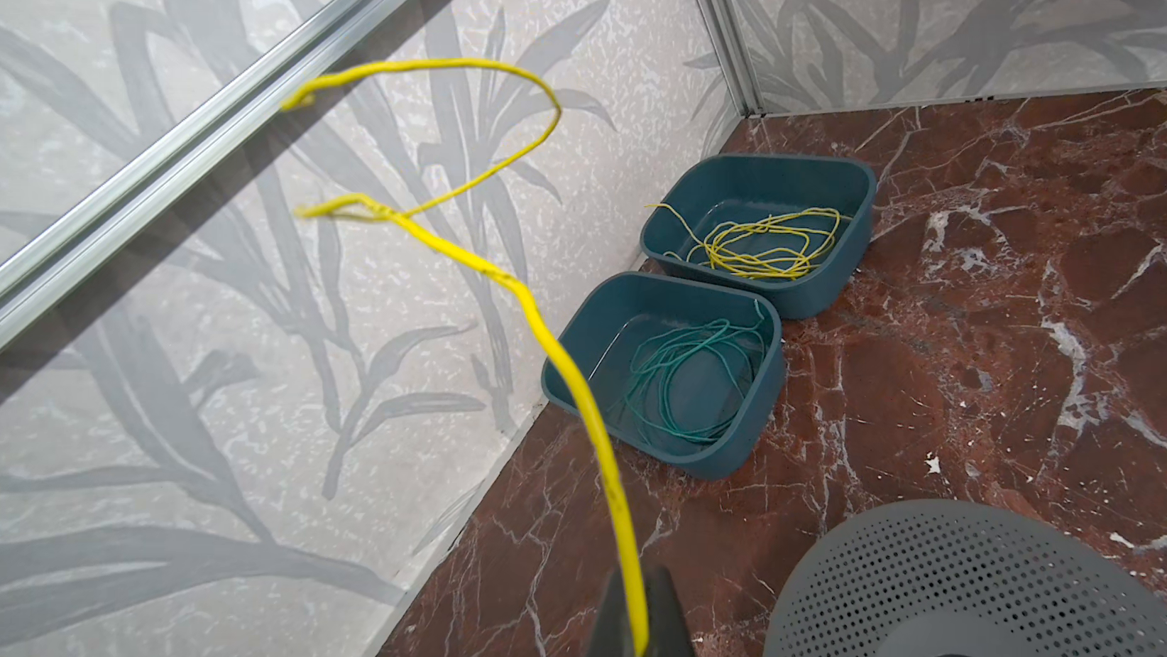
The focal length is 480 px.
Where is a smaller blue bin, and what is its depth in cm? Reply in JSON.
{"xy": [639, 306], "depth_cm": 57.2}
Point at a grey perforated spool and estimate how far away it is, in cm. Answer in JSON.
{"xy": [932, 569], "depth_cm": 26.1}
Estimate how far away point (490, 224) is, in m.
0.54
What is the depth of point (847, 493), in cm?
36.8
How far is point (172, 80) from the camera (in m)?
0.35
